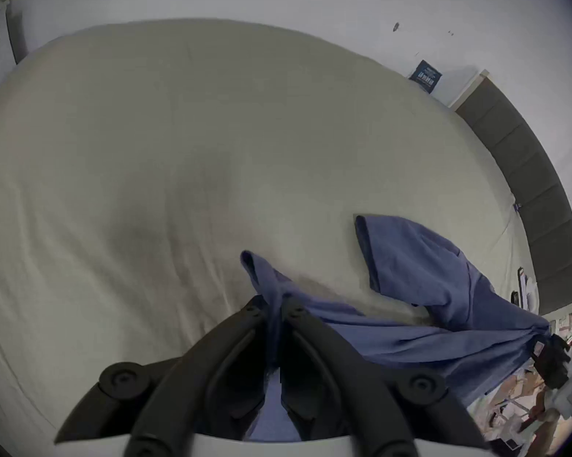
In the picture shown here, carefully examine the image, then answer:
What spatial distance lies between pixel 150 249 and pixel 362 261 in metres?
0.205

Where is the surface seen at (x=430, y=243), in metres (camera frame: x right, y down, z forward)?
(0.179, 0.022, 0.217)

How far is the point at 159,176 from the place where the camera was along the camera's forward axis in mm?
173

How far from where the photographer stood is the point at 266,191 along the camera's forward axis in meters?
0.205

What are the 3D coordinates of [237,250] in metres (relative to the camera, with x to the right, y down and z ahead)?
(-0.042, 0.019, 0.175)

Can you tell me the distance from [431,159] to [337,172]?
0.291 m

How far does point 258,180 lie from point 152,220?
110mm

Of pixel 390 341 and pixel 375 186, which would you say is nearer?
pixel 390 341

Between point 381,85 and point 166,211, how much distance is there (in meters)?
0.614

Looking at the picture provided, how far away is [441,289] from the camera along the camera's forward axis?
0.198 metres

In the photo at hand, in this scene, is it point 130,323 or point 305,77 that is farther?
point 305,77

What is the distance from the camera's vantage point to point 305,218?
208 mm

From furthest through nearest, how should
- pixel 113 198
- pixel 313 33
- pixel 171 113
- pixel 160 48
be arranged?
pixel 313 33 > pixel 160 48 > pixel 171 113 > pixel 113 198

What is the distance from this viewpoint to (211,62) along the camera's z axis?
26.8 cm

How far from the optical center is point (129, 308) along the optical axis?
0.416 feet

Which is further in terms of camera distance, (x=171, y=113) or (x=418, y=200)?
(x=418, y=200)

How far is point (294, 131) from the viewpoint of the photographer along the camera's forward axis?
0.251 meters

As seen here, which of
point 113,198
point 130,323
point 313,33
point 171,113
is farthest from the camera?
point 313,33

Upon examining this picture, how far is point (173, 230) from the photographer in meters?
0.161

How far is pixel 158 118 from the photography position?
0.195 m

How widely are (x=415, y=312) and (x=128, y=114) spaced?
433 mm

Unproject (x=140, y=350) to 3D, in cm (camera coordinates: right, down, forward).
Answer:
(-11.2, 9.9, 11.9)

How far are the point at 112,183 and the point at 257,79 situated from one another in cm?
27.2
